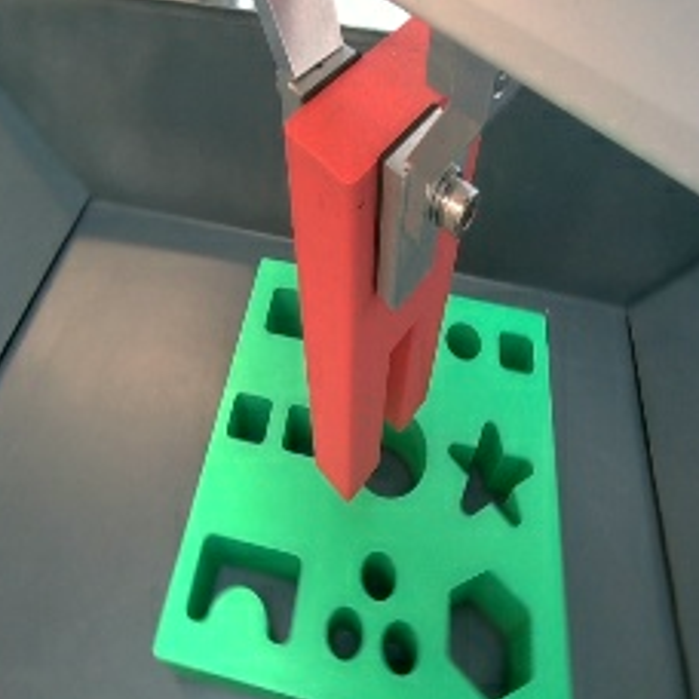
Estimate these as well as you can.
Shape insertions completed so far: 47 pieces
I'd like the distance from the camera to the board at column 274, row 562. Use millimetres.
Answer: approx. 305 millimeters
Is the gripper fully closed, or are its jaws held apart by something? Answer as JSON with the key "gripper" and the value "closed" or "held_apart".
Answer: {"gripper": "held_apart"}
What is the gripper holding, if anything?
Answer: The gripper is holding a red block with a notch in its lower end.
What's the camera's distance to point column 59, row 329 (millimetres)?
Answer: approx. 408 millimeters
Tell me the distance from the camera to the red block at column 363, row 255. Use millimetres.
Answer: approx. 126 millimeters
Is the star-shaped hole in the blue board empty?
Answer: The board is green, not blue, and its star-shaped hole looks empty.
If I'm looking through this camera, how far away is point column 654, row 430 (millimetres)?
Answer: approx. 378 millimeters
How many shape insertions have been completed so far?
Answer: So far, 47 pieces have been inserted.
